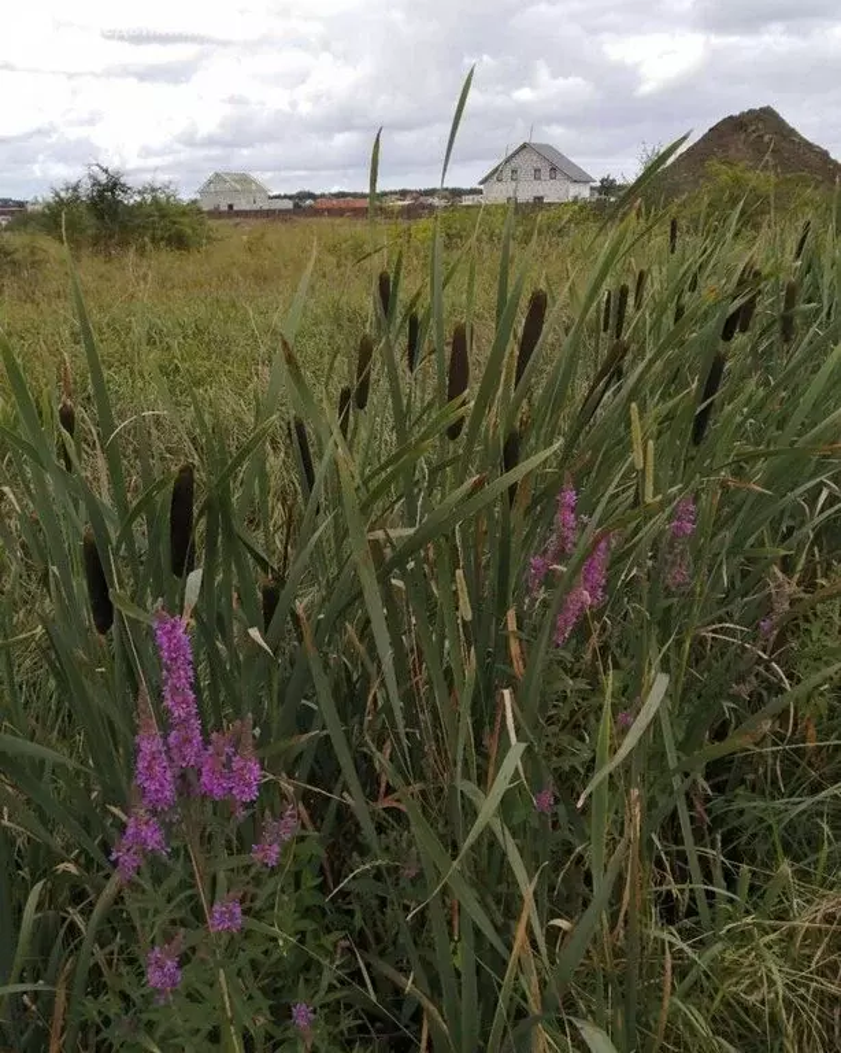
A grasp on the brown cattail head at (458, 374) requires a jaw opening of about 0.03 metres.
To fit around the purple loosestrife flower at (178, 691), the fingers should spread 0.04 metres.
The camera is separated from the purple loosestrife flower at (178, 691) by 2.06 metres.
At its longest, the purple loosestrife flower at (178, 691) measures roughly 0.21 metres.
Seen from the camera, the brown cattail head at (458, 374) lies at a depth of 2.49 metres.
